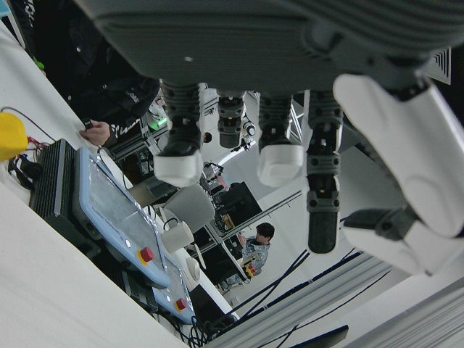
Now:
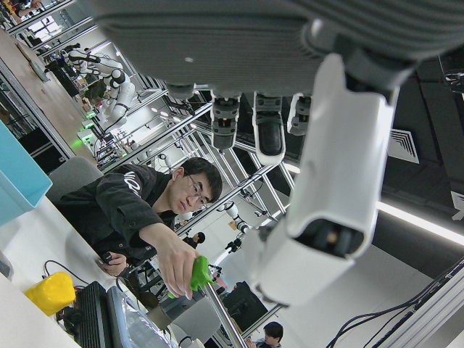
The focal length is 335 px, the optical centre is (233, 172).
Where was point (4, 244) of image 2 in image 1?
out of view
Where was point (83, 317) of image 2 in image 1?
[43, 172]
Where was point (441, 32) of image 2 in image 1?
on the gripper
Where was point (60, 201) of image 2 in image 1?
[40, 56]
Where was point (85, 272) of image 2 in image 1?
[60, 133]
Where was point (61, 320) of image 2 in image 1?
[14, 171]
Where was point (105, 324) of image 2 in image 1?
[66, 183]
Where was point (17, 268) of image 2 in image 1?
out of view
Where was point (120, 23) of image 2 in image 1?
on the gripper
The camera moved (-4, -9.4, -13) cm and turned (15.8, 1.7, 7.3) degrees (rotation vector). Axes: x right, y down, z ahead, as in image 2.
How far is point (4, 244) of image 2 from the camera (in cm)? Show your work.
Same point in image 1: out of view, so can't triangulate
Estimated depth ≈ 68.0 cm
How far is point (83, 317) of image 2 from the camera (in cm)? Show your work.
Same point in image 1: (43, 172)
Lens distortion: small
Corrected for the turn = (43, 172) rotated by (-15.8, -1.7, -7.3) degrees = (27, 295)
Disparity in x = 27 − 83 = -56 px
Pixels from centre = 27 − 233 = -206 px
Depth = (focal length × move right − pixels from centre × move ahead) ÷ disparity = (335 × (-4) − (-206) × (-13)) ÷ (-56) = (-1340 − 2678) ÷ (-56) = -4018 ÷ (-56) = 71.8 cm
